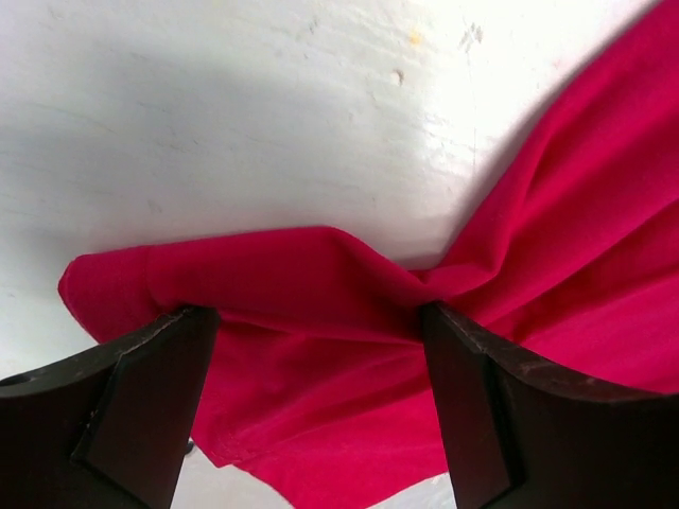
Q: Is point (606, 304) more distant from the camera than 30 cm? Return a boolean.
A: False
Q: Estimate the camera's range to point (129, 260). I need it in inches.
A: 5.1 in.
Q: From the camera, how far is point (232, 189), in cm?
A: 12.3 cm.
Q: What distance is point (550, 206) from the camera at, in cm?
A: 12.9 cm.
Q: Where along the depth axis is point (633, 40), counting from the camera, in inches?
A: 4.1 in.
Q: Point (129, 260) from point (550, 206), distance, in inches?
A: 5.2 in.
